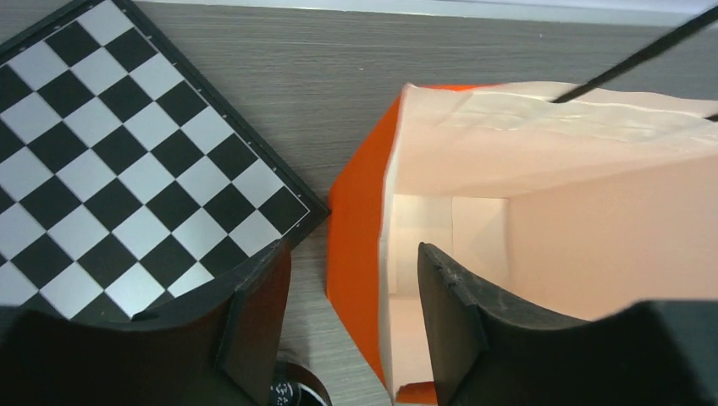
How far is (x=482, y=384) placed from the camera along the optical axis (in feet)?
0.240

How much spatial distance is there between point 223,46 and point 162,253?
0.731ft

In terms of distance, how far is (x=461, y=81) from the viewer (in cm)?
43.1

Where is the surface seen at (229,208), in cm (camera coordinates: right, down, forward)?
(-12.2, 0.3, 34.6)

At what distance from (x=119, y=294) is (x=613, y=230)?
1.331 feet

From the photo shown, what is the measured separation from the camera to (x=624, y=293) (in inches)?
10.06

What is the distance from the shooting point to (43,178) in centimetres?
32.1

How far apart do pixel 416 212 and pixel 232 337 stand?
1.086ft

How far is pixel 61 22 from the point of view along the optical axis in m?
0.342

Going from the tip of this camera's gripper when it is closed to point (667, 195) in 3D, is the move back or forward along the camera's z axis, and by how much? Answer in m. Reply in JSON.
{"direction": "forward", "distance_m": 0.079}

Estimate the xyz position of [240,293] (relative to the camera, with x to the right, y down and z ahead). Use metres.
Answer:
(-0.029, 0.022, 0.090)

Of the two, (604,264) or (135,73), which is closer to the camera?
(604,264)

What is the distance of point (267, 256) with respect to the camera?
12.3cm

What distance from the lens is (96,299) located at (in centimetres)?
31.5

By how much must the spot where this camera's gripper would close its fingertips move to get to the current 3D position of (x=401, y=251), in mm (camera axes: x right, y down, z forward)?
(48, 32, 242)

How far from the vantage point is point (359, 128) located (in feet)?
1.314

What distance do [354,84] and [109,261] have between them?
29.6cm

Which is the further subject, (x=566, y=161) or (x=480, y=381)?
(x=566, y=161)

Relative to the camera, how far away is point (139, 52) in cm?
35.1

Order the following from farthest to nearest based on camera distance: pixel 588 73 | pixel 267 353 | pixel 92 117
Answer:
pixel 588 73 > pixel 92 117 > pixel 267 353

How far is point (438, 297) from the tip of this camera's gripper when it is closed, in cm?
4.9

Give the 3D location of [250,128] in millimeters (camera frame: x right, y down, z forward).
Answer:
(-107, -75, 360)

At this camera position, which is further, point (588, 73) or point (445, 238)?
point (588, 73)

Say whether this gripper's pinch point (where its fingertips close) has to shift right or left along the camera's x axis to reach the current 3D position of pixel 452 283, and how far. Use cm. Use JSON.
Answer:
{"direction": "right", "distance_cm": 2.8}

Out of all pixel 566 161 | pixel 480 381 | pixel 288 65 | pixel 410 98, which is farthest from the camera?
pixel 288 65

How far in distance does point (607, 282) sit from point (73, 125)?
47.1 cm

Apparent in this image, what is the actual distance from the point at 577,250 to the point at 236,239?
301 mm
